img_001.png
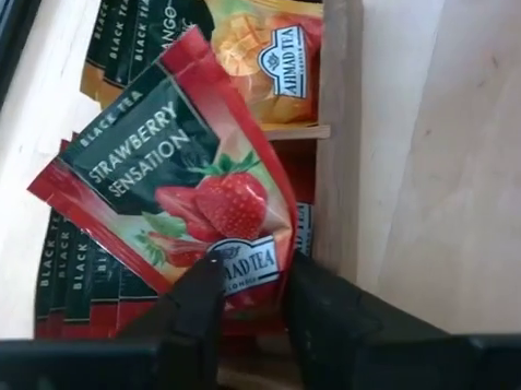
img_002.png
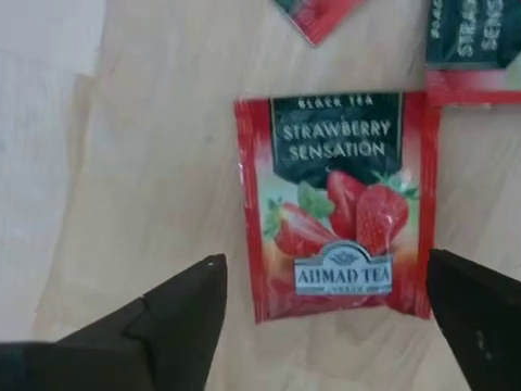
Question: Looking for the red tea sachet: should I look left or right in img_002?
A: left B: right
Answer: B

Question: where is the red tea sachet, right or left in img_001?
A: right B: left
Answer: B

